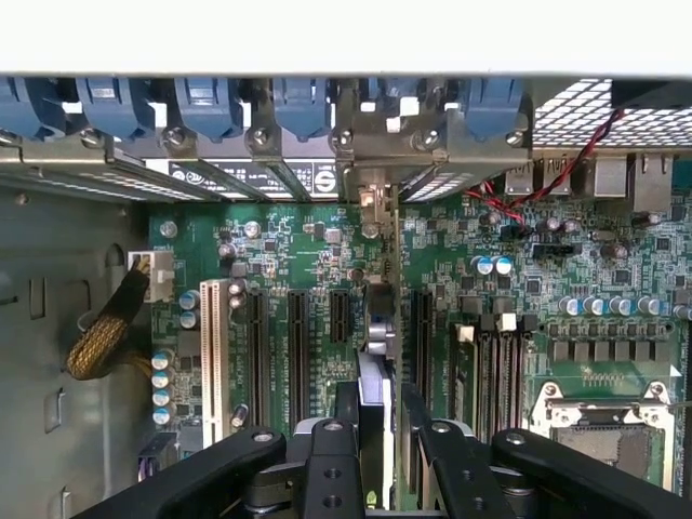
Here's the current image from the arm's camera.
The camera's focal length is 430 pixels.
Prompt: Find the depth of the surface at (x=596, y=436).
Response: around 0.216 m

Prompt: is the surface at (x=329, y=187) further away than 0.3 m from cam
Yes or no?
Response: no

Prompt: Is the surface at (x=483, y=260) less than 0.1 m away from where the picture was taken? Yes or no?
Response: no

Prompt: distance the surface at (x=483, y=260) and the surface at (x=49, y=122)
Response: around 0.177 m

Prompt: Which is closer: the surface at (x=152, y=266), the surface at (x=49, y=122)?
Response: the surface at (x=49, y=122)

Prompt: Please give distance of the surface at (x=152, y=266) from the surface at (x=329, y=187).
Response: around 0.089 m

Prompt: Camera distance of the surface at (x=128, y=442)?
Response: around 0.202 m

